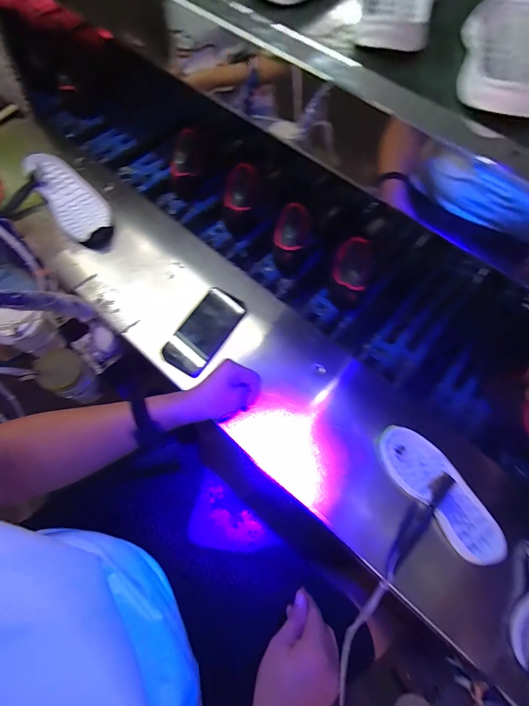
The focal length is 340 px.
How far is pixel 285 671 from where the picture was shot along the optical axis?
0.357 meters

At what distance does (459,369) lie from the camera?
62.8cm

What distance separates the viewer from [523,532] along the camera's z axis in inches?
20.25

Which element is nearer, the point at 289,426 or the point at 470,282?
the point at 470,282

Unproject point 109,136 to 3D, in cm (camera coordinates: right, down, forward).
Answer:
(-41.4, -57.7, 89.8)

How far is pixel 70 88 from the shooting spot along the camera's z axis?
89.4 cm

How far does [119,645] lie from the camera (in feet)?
0.948

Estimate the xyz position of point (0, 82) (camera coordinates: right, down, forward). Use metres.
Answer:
(-0.664, -0.680, 0.847)

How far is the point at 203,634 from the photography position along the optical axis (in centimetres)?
56.5

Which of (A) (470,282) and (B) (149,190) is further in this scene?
(B) (149,190)

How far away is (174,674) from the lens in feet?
1.106

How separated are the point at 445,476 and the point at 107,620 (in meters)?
0.438

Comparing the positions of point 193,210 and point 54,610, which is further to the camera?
point 193,210

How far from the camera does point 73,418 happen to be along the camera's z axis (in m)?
0.446

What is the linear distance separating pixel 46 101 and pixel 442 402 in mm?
1285

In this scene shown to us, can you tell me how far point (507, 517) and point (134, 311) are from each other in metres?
0.713

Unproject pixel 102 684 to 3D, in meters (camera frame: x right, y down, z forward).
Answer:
(-0.122, 0.249, 0.253)

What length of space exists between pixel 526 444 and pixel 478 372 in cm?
13.8

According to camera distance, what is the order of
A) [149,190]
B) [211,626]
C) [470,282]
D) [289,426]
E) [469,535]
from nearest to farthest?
[469,535] → [211,626] → [470,282] → [149,190] → [289,426]

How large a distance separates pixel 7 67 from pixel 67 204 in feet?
1.463

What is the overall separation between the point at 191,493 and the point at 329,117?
2.862 ft

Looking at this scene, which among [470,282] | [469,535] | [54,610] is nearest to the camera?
[54,610]

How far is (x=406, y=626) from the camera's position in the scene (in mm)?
585
